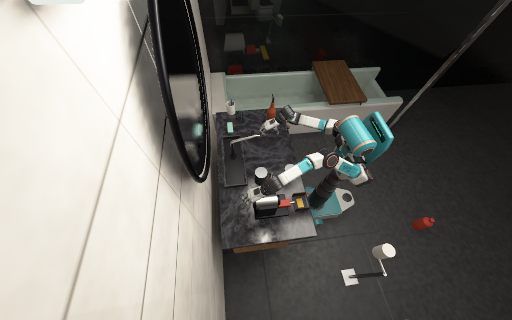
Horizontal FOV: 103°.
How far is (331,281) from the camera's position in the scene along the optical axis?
2.003 meters

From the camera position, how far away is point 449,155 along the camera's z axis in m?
2.850

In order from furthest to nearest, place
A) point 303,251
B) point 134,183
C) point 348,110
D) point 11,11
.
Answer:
point 348,110 → point 303,251 → point 134,183 → point 11,11

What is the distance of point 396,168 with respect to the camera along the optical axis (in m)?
2.709

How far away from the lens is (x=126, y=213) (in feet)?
1.338

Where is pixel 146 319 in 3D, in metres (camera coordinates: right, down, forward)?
(-0.238, 0.347, 0.446)

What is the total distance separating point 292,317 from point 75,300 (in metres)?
2.081

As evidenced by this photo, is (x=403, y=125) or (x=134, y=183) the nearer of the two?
(x=134, y=183)

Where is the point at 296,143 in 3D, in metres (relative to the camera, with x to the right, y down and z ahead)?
(0.567, -0.231, 2.868)

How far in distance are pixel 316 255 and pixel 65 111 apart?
230.0 cm

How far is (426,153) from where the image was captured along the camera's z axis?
9.365 feet

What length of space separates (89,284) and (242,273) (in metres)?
1.960

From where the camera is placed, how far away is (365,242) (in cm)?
220.5

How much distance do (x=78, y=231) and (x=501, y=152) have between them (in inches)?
179.91

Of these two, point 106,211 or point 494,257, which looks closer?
point 106,211

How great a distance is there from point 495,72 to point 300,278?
15.608 feet

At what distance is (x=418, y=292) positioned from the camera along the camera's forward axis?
6.494 ft

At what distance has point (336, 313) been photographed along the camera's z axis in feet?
6.139

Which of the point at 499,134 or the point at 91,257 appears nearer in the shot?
the point at 91,257

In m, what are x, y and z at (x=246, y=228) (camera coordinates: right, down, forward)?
(-0.065, 0.466, 1.393)

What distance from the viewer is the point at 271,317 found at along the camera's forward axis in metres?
1.840

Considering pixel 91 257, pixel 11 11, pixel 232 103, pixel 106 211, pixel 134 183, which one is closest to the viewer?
pixel 11 11

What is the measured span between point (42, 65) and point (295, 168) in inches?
36.53
